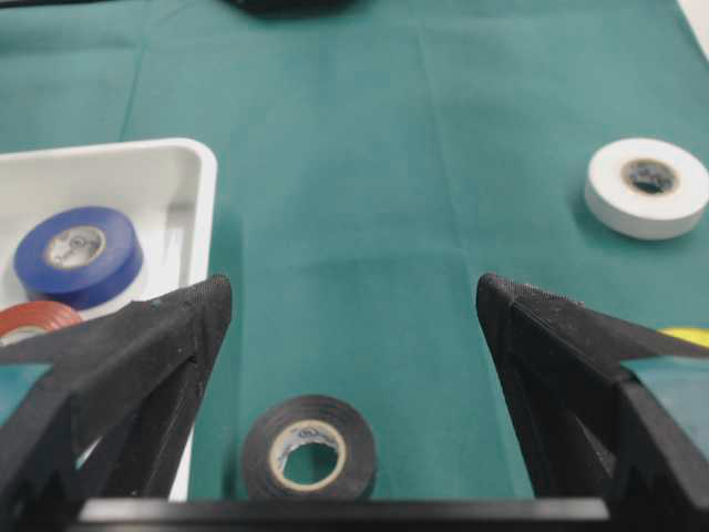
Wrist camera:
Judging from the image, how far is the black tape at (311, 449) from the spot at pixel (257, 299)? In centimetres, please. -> Just about 10.7 cm.
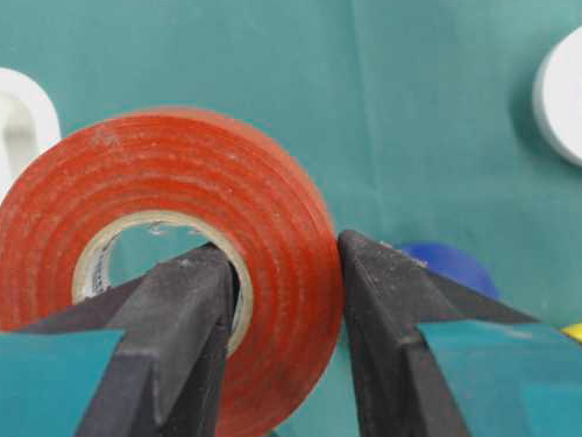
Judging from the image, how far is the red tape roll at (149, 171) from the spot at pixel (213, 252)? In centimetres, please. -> Just about 2.1 cm.
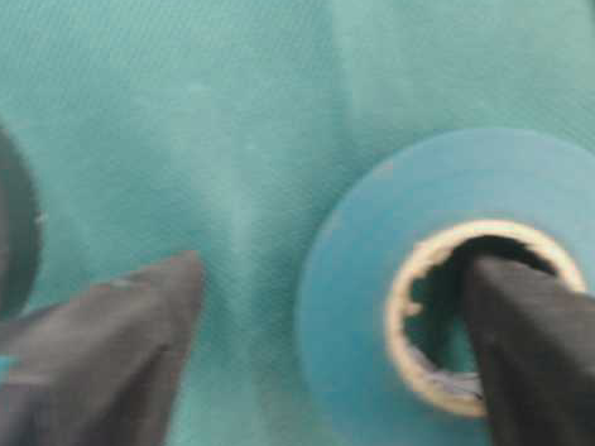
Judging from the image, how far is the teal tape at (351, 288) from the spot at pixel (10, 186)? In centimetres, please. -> Just about 6.6 cm.
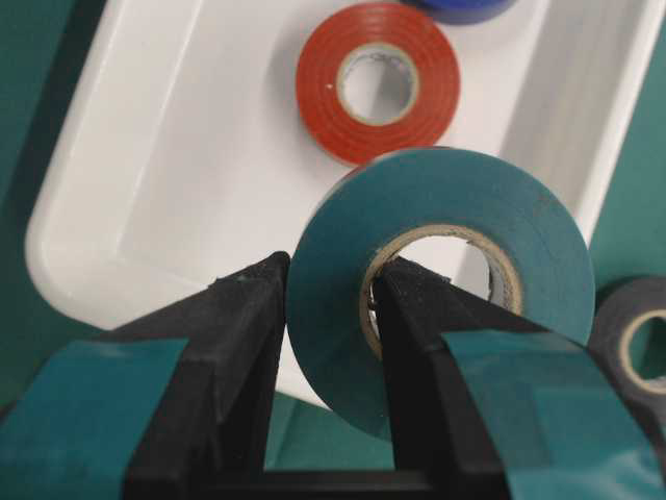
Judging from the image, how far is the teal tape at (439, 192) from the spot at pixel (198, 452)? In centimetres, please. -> Just about 7.8 cm.
